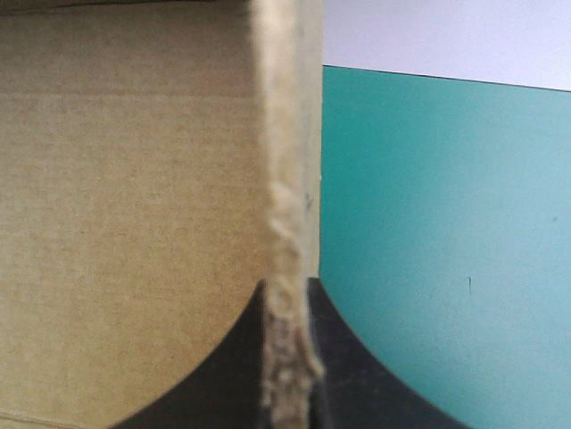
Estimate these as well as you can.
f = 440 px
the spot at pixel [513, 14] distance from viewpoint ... 19.8 in
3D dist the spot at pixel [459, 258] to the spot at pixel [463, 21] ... 11.5 in
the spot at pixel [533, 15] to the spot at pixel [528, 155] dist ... 7.2 in
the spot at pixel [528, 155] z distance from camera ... 16.6 in
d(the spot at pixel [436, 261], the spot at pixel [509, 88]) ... 8.1 in
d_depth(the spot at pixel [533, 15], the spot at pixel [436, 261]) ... 3.6 in
